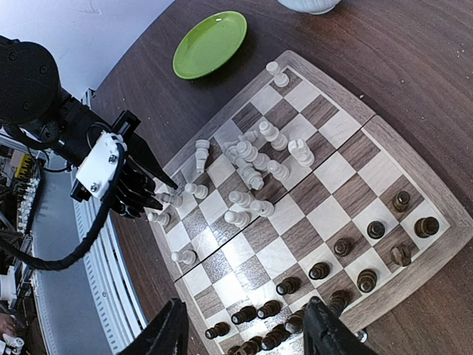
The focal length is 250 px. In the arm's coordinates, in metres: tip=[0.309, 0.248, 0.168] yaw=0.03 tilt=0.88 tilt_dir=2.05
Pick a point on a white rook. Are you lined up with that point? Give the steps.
White rook: at (239, 218)
Where the gripper would land if lowered straight down: (314, 283)
Offset right in the picture ≈ -0.065 m
Offset up in the picture ≈ 0.064 m
Picture right, in the arm's axes = (cos(yaw), sin(yaw)) = (cos(0.03), sin(0.03)) = (1.000, 0.030)
Picture up, in the arm's axes = (-sin(yaw), cos(yaw)) = (-0.030, 1.000)
Move = offset right × picture right + offset up × picture up = -0.065 × (1.000, 0.030) + 0.064 × (-0.030, 1.000) = (-0.067, 0.062) m
Target = tip + move = (0.309, 0.248) + (-0.067, 0.062) = (0.242, 0.310) m
Length of the move = √((-0.067)² + 0.062²) = 0.091 m
Lined up (within 0.02 m)? 0.091 ≥ 0.02, so no
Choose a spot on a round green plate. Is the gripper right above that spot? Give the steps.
Round green plate: at (211, 44)
Where the gripper would land if lowered straight down: (314, 283)
Offset right in the picture ≈ -0.128 m
Offset up in the picture ≈ 0.369 m
Picture right, in the arm's axes = (cos(yaw), sin(yaw)) = (cos(0.03), sin(0.03)) = (1.000, 0.030)
Picture up, in the arm's axes = (-sin(yaw), cos(yaw)) = (-0.030, 1.000)
Move = offset right × picture right + offset up × picture up = -0.128 × (1.000, 0.030) + 0.369 × (-0.030, 1.000) = (-0.139, 0.365) m
Target = tip + move = (0.309, 0.248) + (-0.139, 0.365) = (0.170, 0.613) m
Length of the move = √((-0.139)² + 0.365²) = 0.391 m
Lined up (within 0.02 m)? 0.391 ≥ 0.02, so no
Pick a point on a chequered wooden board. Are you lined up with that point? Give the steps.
Chequered wooden board: at (329, 200)
Where the gripper would land if lowered straight down: (314, 283)
Offset right in the picture ≈ 0.019 m
Offset up in the picture ≈ 0.072 m
Picture right, in the arm's axes = (cos(yaw), sin(yaw)) = (cos(0.03), sin(0.03)) = (1.000, 0.030)
Picture up, in the arm's axes = (-sin(yaw), cos(yaw)) = (-0.030, 1.000)
Move = offset right × picture right + offset up × picture up = 0.019 × (1.000, 0.030) + 0.072 × (-0.030, 1.000) = (0.017, 0.073) m
Target = tip + move = (0.309, 0.248) + (0.017, 0.073) = (0.326, 0.321) m
Length of the move = √(0.017² + 0.073²) = 0.075 m
Lined up (within 0.02 m)? 0.075 ≥ 0.02, so no
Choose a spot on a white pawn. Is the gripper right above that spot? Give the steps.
White pawn: at (199, 191)
Where the gripper would land if lowered straight down: (314, 283)
Offset right in the picture ≈ -0.116 m
Offset up in the picture ≈ 0.100 m
Picture right, in the arm's axes = (cos(yaw), sin(yaw)) = (cos(0.03), sin(0.03)) = (1.000, 0.030)
Picture up, in the arm's axes = (-sin(yaw), cos(yaw)) = (-0.030, 1.000)
Move = offset right × picture right + offset up × picture up = -0.116 × (1.000, 0.030) + 0.100 × (-0.030, 1.000) = (-0.119, 0.097) m
Target = tip + move = (0.309, 0.248) + (-0.119, 0.097) = (0.190, 0.345) m
Length of the move = √((-0.119)² + 0.097²) = 0.154 m
Lined up (within 0.02 m)? 0.154 ≥ 0.02, so no
